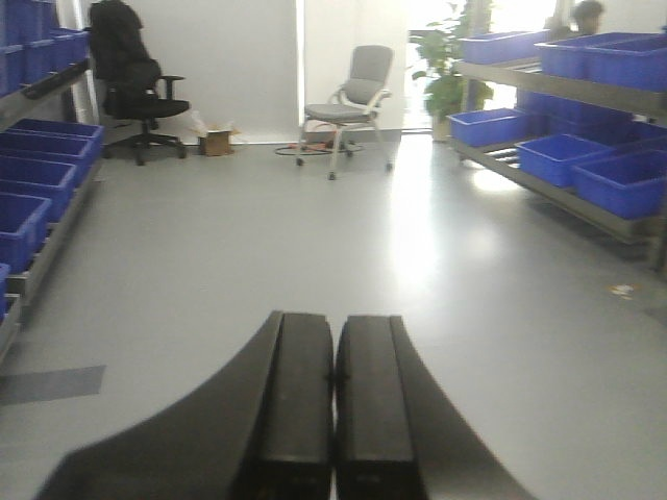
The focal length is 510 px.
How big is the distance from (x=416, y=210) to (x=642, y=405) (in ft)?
5.453

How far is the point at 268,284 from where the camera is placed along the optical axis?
2.096 meters

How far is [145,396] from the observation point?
57.39 inches

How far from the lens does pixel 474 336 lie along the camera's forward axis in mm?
1778

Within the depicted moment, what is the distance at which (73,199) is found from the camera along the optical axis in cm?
236.2

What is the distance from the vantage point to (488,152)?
343.5 cm

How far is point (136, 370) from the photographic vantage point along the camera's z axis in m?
1.564

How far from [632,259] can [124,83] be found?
3.307m

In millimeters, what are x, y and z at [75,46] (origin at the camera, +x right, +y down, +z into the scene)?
(-1304, -949, 2721)

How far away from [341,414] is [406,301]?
6.388ft

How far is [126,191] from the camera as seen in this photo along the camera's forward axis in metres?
3.206

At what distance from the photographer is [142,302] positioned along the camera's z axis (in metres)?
1.950

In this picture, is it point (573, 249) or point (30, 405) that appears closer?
point (30, 405)

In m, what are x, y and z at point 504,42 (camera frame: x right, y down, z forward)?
(1.178, -1.191, 3.340)

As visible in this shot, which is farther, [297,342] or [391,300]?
[391,300]

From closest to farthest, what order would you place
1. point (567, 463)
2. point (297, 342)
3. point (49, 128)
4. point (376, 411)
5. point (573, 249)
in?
1. point (376, 411)
2. point (297, 342)
3. point (567, 463)
4. point (573, 249)
5. point (49, 128)

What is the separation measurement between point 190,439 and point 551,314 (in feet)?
6.819

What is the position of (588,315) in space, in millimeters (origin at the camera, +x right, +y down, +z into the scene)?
(992, 334, 1930)

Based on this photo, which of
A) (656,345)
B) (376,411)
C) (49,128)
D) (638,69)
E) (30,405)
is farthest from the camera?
(49,128)

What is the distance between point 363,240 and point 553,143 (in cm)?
132.1

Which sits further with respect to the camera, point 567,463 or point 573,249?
point 573,249

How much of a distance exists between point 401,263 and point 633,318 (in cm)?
90.5

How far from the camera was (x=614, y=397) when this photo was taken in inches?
58.88
